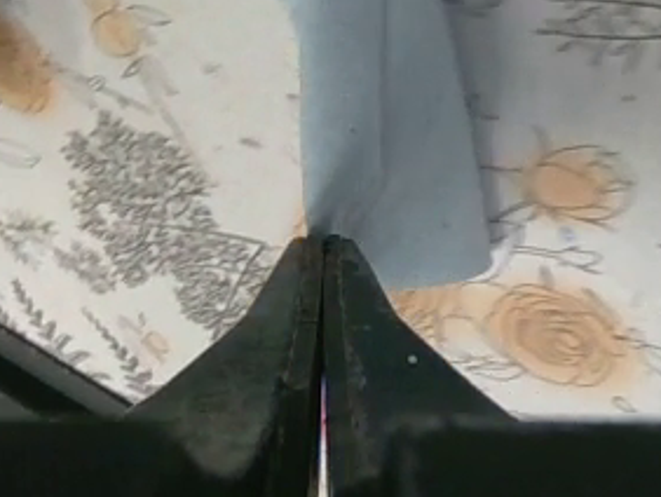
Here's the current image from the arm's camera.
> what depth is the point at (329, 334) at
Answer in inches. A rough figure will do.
4 in
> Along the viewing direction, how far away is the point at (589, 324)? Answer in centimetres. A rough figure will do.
19 cm
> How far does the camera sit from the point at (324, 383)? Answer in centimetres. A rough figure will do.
9 cm
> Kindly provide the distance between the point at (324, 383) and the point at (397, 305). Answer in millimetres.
116 mm
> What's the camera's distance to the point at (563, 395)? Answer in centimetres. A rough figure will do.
20 cm
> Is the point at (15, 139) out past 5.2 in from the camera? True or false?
true
